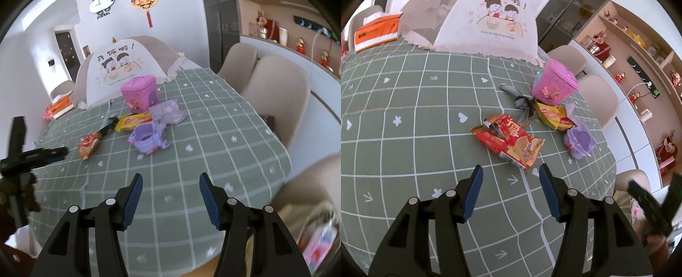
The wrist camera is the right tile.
(1) Along the viewing direction, how far away is the red snack wrapper near x=509, y=140?
(A) 0.191 m
(B) 0.318 m
Solution: (A) 0.191 m
(2) So how far is the pink tub near x=554, y=85 from the red snack wrapper near x=509, y=140?
(A) 0.091 m
(B) 0.173 m
(C) 0.328 m
Solution: (B) 0.173 m
(3) Checking: how far is pixel x=488, y=123 from my camera right now?
(A) 0.191 m
(B) 0.103 m
Solution: (A) 0.191 m
(4) Checking: how far is the yellow wrapper near x=552, y=117 from my camera right now?
(A) 0.282 m
(B) 0.115 m
(C) 0.073 m
(D) 0.180 m
Solution: (A) 0.282 m
(5) Tell me the depth offset from the green checked tablecloth near x=403, y=132 to the twisted grey-black wrapper near x=522, y=104.
(A) 0.120 m
(B) 0.057 m
(C) 0.027 m
Solution: (A) 0.120 m
(6) Which one is more in the foreground, pixel x=518, y=73 or the crumpled purple plastic cup near x=579, y=142?
(A) pixel x=518, y=73
(B) the crumpled purple plastic cup near x=579, y=142
Solution: (B) the crumpled purple plastic cup near x=579, y=142
(7) As seen in the photo, which lies farther from the camera: pixel x=570, y=40 or the pink tub near x=554, y=85?
(A) pixel x=570, y=40
(B) the pink tub near x=554, y=85
Solution: (A) pixel x=570, y=40
(8) Next, the distance between the crumpled purple plastic cup near x=579, y=142 and the green checked tablecloth near x=403, y=132.
(A) 0.166 m
(B) 0.335 m
Solution: (B) 0.335 m
